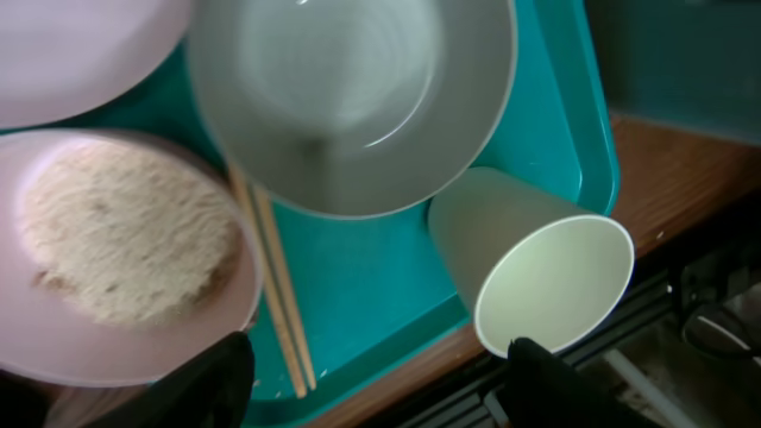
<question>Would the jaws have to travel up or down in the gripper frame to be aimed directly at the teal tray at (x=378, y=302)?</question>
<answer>down</answer>
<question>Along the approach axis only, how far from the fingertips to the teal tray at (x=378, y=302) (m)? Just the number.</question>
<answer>0.133</answer>
